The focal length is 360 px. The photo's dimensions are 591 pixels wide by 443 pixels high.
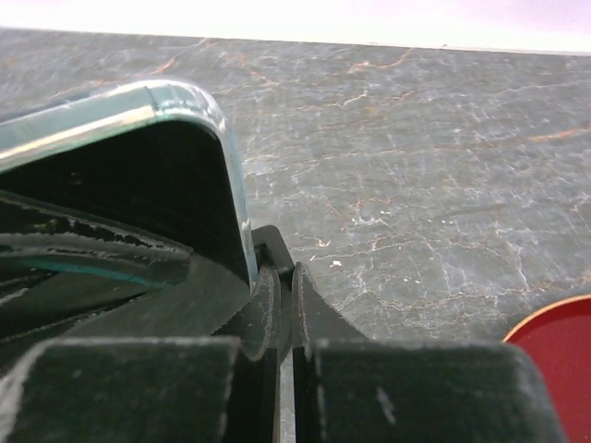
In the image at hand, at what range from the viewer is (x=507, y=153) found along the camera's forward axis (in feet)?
1.316

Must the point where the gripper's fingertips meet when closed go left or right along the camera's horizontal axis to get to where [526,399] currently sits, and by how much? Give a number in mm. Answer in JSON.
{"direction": "right", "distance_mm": 22}

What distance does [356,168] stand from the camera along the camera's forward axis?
400 mm

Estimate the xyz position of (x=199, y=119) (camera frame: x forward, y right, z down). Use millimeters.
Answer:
(68, -18, -19)

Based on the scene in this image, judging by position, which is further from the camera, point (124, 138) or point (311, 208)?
point (311, 208)

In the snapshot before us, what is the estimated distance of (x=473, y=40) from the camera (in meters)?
0.521

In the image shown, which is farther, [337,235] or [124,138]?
[337,235]

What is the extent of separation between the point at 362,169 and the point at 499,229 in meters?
0.149

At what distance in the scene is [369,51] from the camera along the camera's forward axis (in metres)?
0.509

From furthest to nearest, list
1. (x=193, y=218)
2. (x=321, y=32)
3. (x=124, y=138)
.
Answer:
(x=321, y=32) → (x=193, y=218) → (x=124, y=138)

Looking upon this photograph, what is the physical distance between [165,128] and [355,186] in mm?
333

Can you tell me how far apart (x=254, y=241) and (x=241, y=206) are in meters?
0.044

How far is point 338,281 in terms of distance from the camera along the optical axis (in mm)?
331

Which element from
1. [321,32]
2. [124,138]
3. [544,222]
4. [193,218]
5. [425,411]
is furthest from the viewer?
[321,32]

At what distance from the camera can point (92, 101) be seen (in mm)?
62

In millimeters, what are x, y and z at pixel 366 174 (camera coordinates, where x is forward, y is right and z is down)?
(394, 79, -52)

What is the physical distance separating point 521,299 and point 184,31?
1.877ft

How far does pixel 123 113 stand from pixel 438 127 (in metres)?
0.426

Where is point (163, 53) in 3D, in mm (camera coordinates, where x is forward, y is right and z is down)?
(527, -191, -248)

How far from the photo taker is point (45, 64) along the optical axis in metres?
0.528

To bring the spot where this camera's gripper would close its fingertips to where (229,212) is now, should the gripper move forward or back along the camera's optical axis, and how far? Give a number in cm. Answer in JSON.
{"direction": "back", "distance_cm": 5.2}

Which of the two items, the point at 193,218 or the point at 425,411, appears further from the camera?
the point at 193,218

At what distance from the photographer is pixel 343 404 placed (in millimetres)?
31

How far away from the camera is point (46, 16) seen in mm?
583

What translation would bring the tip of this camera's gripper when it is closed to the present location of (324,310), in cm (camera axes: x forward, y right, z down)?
(-5.3, 1.0, 0.3)

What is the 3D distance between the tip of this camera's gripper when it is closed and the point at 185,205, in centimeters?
6.9

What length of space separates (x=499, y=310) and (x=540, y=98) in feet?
0.978
